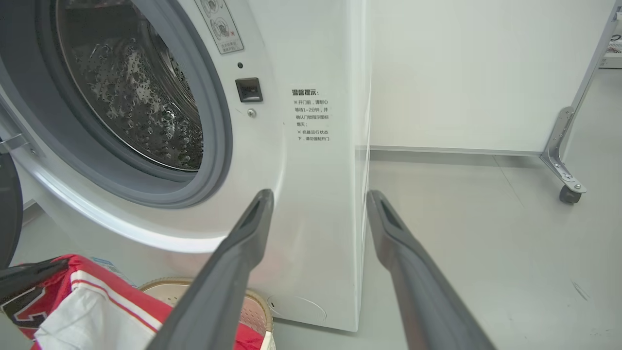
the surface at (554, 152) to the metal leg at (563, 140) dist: 0.044 metres
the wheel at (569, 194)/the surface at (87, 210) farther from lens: The wheel at (569, 194)
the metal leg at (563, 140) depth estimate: 0.695 metres
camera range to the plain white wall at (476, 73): 0.638 metres
